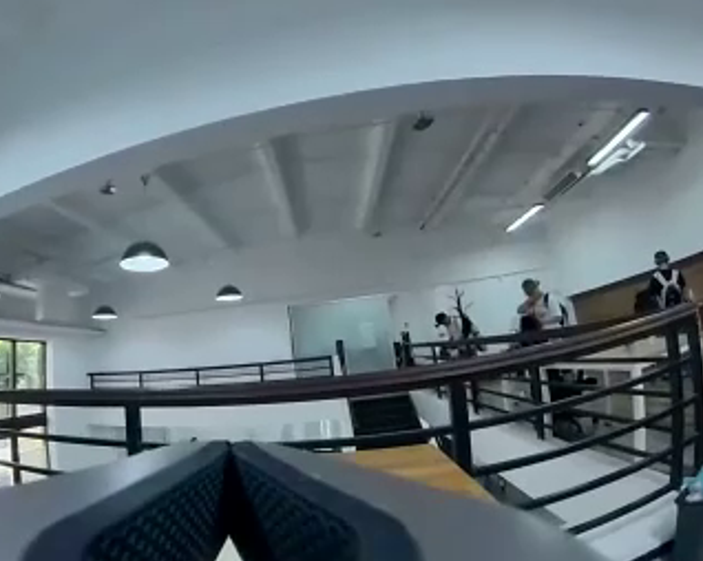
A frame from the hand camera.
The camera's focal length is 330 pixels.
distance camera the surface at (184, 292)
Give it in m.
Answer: 6.463 metres.
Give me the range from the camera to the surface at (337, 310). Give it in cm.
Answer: 730.2 centimetres.
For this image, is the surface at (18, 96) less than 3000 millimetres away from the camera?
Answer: Yes.
